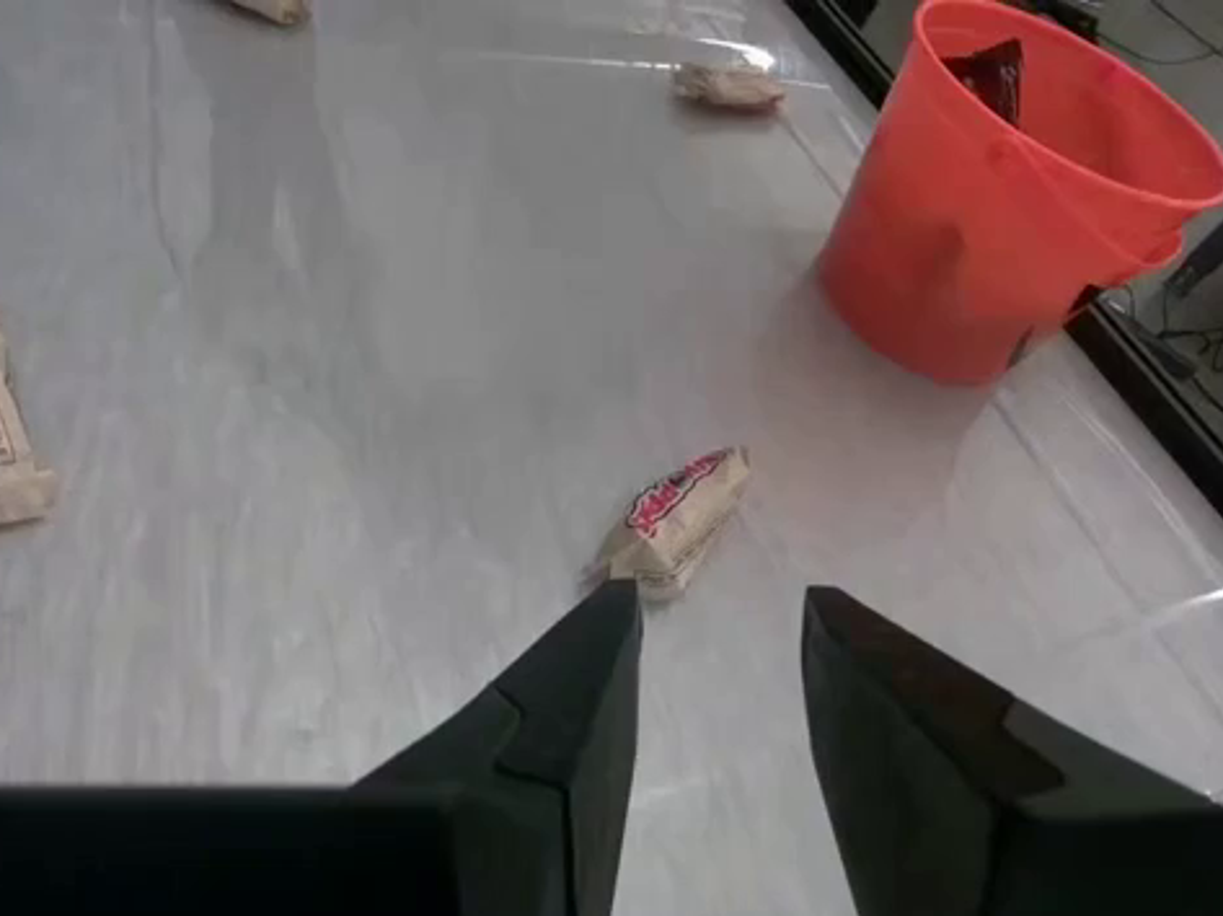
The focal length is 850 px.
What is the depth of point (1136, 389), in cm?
41.9
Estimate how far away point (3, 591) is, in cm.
20.6
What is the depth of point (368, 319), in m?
0.298
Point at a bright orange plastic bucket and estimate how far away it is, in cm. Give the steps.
Location: (1001, 216)
Endpoints: (868, 151), (1159, 266)
Size in pixels = √((1159 − 868)² + (266 − 151)²) = 313 px
True size ≈ 12.2 cm
Distance = focal length × true size ÷ size in pixels = 850 × 12.2 ÷ 313 = 33.1 cm
